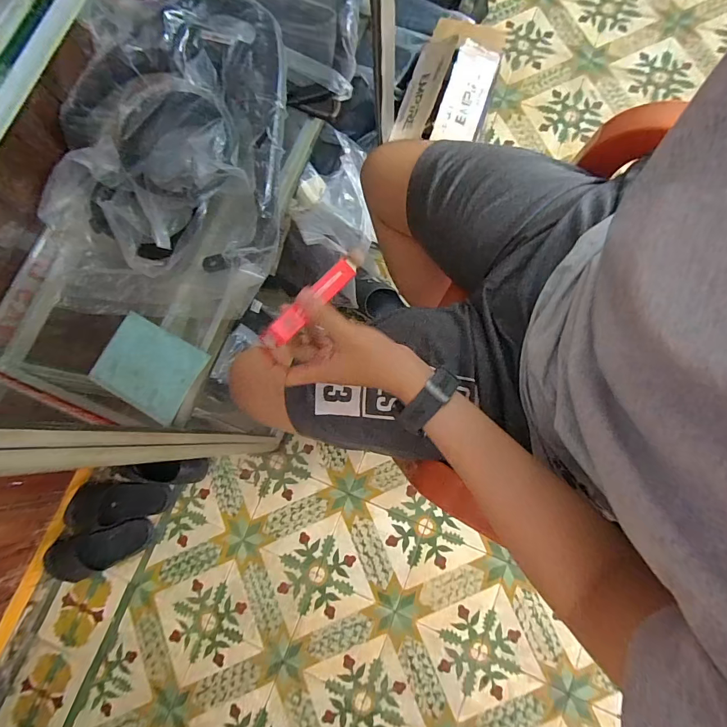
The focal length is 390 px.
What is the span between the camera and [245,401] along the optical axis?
0.527 metres

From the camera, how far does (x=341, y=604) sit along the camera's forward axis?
896 mm

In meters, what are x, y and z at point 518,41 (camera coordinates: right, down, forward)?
(0.461, -0.960, 1.147)

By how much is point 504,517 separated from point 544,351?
17.0cm

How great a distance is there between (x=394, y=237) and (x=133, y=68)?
45.6 cm

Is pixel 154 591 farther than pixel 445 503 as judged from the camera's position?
Yes

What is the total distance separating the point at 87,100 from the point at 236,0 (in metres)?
0.264

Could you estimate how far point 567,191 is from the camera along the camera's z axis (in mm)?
464

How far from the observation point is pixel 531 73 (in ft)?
3.690

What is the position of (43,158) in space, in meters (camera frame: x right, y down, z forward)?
(-0.512, -0.329, 0.617)

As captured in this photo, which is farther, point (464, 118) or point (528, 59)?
point (528, 59)

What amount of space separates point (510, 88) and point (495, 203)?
913 millimetres

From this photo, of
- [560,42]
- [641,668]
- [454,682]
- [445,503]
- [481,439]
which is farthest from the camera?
[560,42]

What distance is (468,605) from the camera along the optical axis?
0.880 metres

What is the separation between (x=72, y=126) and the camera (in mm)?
575

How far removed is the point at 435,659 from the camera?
0.862 metres

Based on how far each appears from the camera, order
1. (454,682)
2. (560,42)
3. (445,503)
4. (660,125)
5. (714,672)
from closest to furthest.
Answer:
1. (714,672)
2. (445,503)
3. (660,125)
4. (454,682)
5. (560,42)

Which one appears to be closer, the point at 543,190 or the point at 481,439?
the point at 481,439

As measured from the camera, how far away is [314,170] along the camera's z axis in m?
0.881

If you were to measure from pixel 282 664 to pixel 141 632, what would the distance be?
0.337 meters

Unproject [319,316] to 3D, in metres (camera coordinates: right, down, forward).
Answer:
(-0.038, -0.042, 0.340)

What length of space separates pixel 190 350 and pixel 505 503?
0.472m

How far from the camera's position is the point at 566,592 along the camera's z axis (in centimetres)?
27.9
